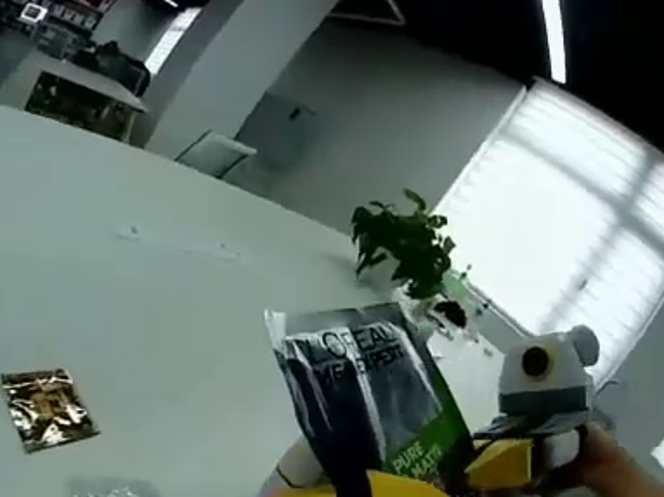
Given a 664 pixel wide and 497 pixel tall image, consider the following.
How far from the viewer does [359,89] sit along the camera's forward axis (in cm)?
319.5

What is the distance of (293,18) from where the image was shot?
2661 millimetres

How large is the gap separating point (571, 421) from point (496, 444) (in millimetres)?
73

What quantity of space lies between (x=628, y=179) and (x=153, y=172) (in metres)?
2.848

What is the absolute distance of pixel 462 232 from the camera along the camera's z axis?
2.568 metres

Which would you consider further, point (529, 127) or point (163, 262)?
point (529, 127)

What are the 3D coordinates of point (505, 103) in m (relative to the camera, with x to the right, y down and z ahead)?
(1.358, -1.223, 2.563)

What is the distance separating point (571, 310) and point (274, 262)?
2.196 meters

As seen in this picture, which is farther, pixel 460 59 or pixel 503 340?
pixel 460 59

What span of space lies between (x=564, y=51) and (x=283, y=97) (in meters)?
2.669

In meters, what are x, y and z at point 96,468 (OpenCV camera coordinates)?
(-0.158, 0.135, 0.171)

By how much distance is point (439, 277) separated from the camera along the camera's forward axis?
1149mm

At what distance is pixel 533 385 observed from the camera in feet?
0.774

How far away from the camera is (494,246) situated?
2.439 meters

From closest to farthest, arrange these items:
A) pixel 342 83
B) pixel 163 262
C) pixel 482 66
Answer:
pixel 163 262, pixel 482 66, pixel 342 83

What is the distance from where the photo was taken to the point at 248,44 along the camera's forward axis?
2564mm

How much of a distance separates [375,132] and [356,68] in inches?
32.23

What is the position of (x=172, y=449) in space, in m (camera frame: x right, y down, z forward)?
(-0.124, 0.147, 0.228)

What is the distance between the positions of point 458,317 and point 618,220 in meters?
1.579

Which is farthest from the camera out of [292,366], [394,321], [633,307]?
[633,307]

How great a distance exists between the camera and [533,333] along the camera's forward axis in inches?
86.19

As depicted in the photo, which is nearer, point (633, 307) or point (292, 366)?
point (292, 366)

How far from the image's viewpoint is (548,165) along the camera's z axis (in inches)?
92.06
